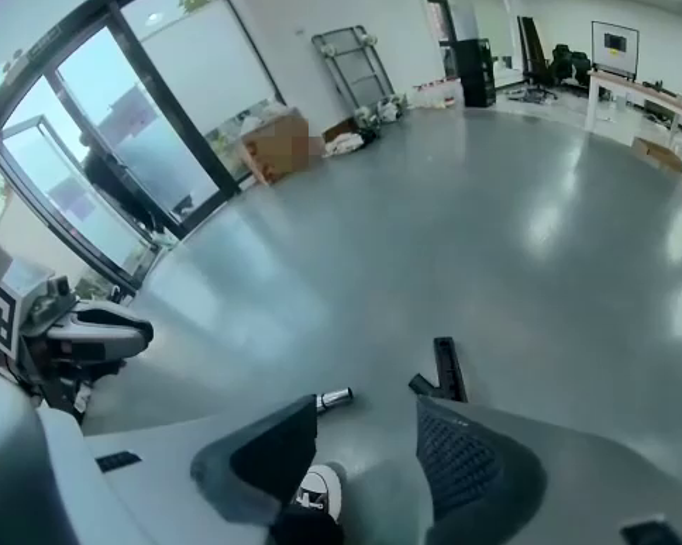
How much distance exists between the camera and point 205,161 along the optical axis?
1816 millimetres

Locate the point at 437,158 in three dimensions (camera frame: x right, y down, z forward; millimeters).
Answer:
(525, -656, 1059)

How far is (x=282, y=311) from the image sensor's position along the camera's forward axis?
73.9cm

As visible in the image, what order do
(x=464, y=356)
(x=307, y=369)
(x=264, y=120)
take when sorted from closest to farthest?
(x=464, y=356), (x=307, y=369), (x=264, y=120)

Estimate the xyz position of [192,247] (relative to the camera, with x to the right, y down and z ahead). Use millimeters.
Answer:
(-1340, -249, 1748)

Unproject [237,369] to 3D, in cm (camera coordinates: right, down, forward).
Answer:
(-36.2, 32.4, 65.4)

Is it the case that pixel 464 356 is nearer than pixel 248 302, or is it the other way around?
pixel 464 356

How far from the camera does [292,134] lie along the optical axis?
1760mm

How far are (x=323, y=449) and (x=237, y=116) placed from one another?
261.1cm

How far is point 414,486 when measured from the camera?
277 millimetres

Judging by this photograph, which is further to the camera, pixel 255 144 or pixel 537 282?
pixel 255 144

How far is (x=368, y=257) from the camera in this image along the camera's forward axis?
74.3 cm

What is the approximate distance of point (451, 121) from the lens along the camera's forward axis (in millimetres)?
1436

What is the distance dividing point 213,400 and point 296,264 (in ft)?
1.985

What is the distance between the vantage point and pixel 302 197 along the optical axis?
135.1 centimetres

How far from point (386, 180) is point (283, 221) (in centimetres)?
61.4

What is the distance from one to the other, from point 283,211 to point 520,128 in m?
1.703

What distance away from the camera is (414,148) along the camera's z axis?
4.115 feet

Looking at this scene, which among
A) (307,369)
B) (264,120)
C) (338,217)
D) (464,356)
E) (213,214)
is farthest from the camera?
(213,214)

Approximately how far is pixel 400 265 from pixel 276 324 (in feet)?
1.518

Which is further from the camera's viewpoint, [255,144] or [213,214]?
[213,214]

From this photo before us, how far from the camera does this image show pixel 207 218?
207.2 centimetres

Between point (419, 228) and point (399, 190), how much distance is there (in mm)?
322
